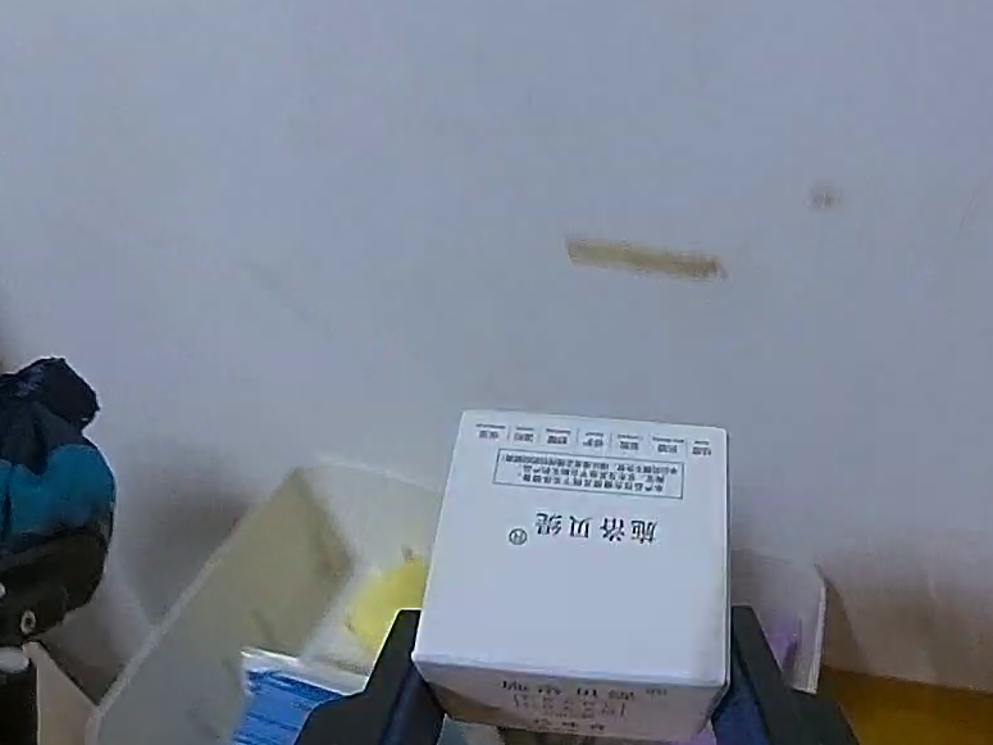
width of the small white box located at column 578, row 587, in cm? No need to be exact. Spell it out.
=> Four centimetres
